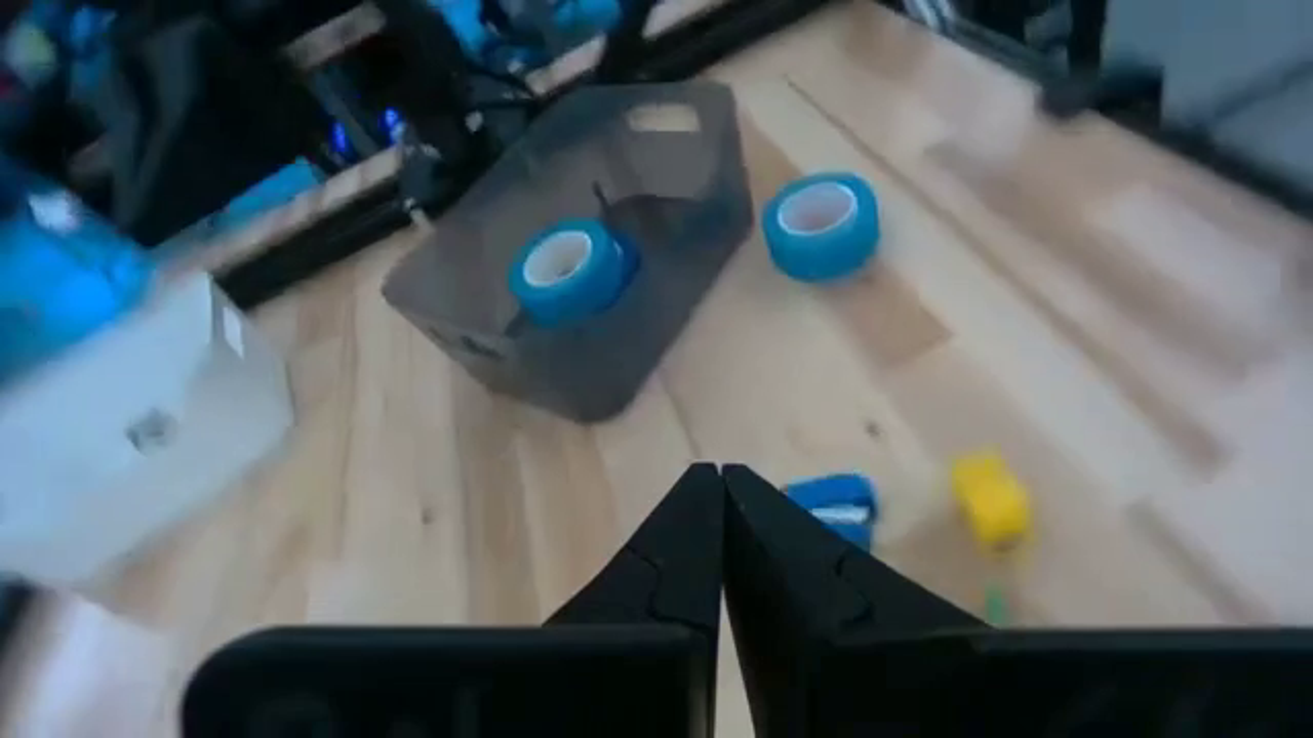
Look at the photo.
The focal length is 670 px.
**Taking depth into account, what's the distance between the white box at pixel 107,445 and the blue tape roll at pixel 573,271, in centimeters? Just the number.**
41.7

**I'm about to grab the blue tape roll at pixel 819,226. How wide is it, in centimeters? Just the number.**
6.0

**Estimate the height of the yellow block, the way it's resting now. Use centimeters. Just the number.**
2.3

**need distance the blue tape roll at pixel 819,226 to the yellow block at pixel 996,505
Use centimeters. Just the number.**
18.8

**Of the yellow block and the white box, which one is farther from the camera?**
white box

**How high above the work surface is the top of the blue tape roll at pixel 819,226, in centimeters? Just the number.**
2.5

